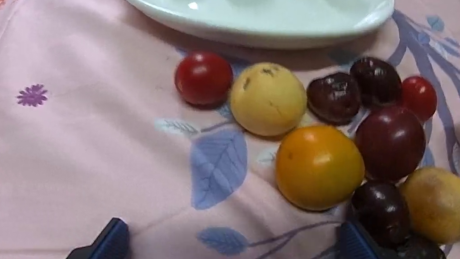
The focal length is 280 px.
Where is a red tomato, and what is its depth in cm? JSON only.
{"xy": [204, 76], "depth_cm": 14.0}
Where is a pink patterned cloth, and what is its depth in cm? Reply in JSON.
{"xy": [43, 120], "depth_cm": 14.7}
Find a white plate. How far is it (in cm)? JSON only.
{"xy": [288, 14], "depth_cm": 20.3}
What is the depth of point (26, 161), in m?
0.13
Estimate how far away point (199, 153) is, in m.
0.14
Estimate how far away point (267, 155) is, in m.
0.14
